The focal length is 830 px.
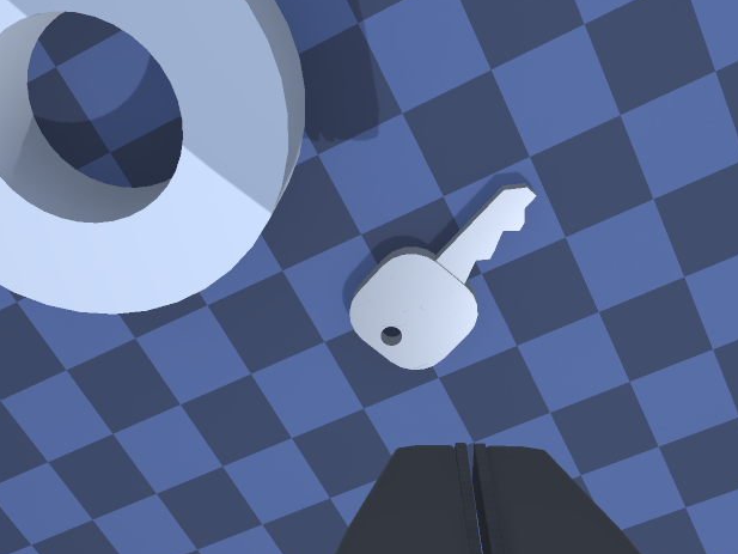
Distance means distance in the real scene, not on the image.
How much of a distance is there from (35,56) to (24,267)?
0.04 metres

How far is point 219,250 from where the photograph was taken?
0.13 m

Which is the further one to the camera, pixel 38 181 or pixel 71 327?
pixel 71 327

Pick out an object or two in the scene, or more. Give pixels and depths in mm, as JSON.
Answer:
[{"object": "key", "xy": [433, 287], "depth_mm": 150}]

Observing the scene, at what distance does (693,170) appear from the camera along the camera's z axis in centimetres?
14.2

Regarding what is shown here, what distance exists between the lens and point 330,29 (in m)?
0.14

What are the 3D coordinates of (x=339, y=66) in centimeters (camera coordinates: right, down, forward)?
(-0.5, -3.5, 13.9)

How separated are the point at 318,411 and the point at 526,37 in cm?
8.1

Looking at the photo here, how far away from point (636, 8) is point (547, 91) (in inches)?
0.74

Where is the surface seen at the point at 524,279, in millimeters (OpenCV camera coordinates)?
(29, 0, 152)

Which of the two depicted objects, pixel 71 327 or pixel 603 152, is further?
pixel 71 327

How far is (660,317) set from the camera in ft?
0.50

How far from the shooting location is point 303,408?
16.6 cm

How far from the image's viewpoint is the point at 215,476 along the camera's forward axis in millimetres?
174

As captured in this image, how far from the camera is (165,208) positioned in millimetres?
131

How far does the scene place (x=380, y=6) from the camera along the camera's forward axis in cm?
13.5
